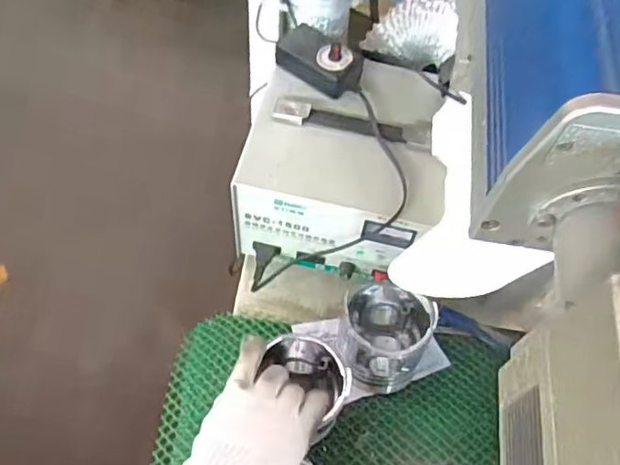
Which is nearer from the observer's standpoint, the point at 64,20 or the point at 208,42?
the point at 64,20

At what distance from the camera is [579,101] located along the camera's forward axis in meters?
0.220

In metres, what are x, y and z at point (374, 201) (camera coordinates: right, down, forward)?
(0.062, -0.030, 0.547)

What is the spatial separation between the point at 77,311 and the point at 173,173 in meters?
0.408

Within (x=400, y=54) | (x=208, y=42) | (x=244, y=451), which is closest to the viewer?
(x=244, y=451)

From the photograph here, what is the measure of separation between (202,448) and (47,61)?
187.5 cm

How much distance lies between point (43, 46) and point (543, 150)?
6.651ft

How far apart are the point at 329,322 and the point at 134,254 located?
2.717 feet

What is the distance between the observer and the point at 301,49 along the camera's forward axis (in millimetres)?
600

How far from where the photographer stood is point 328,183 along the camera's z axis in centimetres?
55.2

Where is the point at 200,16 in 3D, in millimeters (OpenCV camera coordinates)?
(-411, -804, 2127)

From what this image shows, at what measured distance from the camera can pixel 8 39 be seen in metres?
1.806

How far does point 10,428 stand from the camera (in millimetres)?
1235

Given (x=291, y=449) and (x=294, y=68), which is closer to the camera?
(x=291, y=449)

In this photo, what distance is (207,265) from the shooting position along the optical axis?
1.310m

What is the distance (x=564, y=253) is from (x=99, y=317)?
124.7 centimetres

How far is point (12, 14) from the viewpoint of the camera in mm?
1797

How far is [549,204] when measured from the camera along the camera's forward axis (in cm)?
25.9

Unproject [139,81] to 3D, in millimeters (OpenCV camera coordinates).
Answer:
(-651, -572, 2144)

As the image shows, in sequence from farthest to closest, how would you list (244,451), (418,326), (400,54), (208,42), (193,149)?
1. (208,42)
2. (193,149)
3. (400,54)
4. (418,326)
5. (244,451)

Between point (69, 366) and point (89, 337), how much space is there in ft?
0.260

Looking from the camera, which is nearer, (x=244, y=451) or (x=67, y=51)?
(x=244, y=451)

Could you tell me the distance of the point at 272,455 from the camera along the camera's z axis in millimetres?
409
